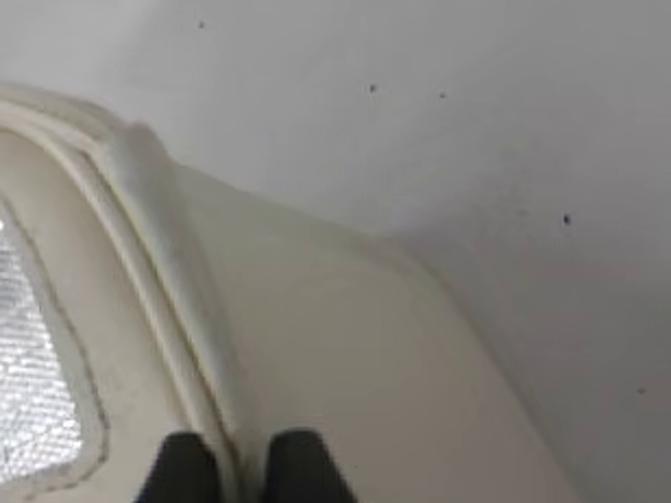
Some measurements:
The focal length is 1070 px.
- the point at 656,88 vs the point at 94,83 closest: The point at 656,88.
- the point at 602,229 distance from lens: 24.4 centimetres.
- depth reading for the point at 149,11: 31.9 centimetres.
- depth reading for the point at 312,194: 28.0 centimetres.
